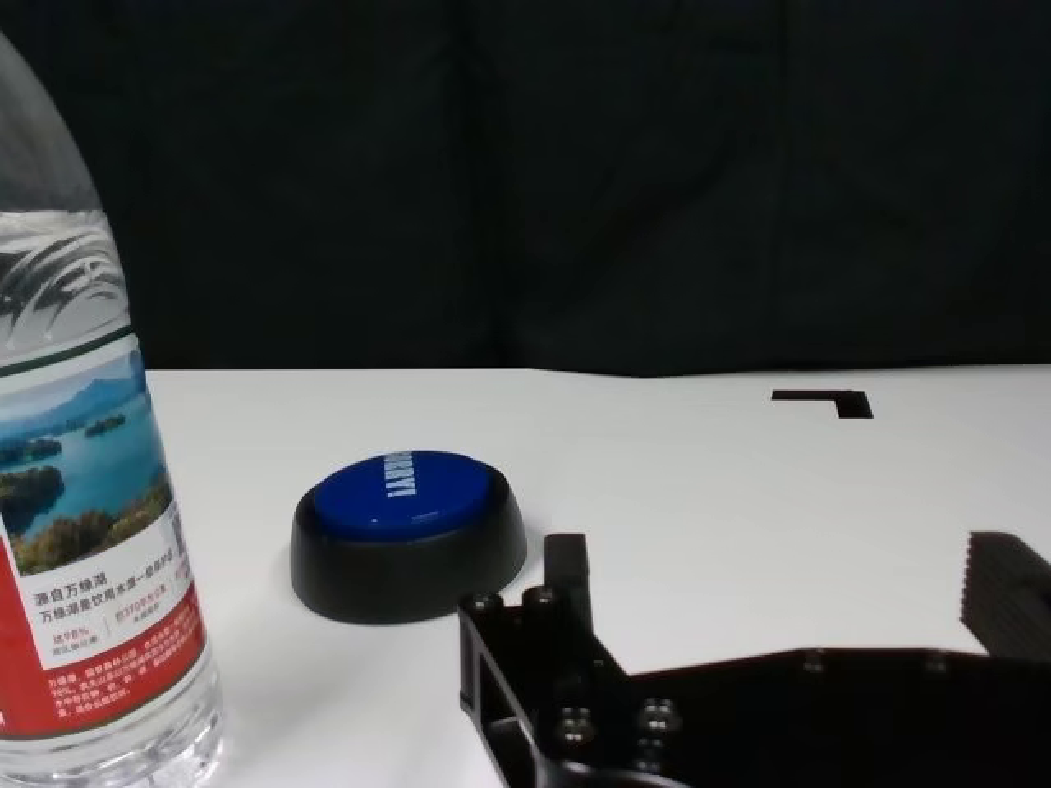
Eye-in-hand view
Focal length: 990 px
The width across the low blue button works out to 84 millimeters.
The z-distance from the camera to the low blue button is 332 millimeters.
